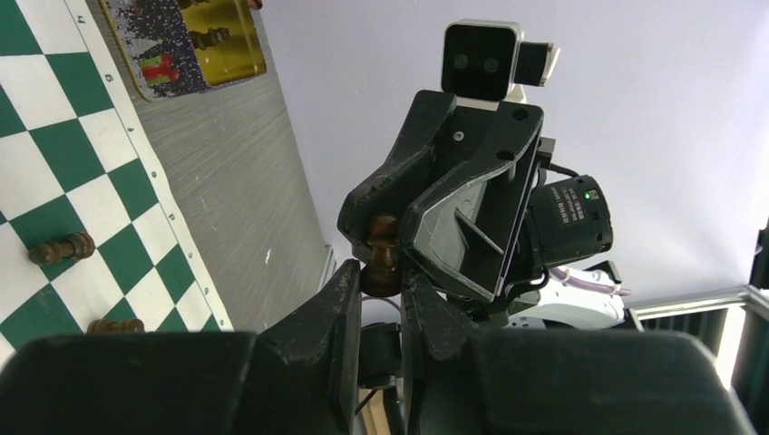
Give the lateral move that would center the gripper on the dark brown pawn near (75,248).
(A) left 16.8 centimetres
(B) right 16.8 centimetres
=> (A) left 16.8 centimetres
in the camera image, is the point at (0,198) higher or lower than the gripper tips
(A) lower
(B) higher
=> (B) higher
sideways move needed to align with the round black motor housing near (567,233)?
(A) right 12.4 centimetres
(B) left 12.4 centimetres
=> (A) right 12.4 centimetres
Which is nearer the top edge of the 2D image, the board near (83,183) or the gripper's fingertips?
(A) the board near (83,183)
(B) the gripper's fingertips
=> (A) the board near (83,183)
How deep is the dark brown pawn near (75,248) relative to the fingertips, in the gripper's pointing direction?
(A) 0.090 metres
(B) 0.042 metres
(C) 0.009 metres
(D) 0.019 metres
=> (B) 0.042 metres
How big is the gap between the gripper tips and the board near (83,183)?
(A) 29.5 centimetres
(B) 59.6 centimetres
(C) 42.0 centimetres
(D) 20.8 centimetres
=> (D) 20.8 centimetres
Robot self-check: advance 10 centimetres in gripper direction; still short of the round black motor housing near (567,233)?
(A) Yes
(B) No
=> (B) No
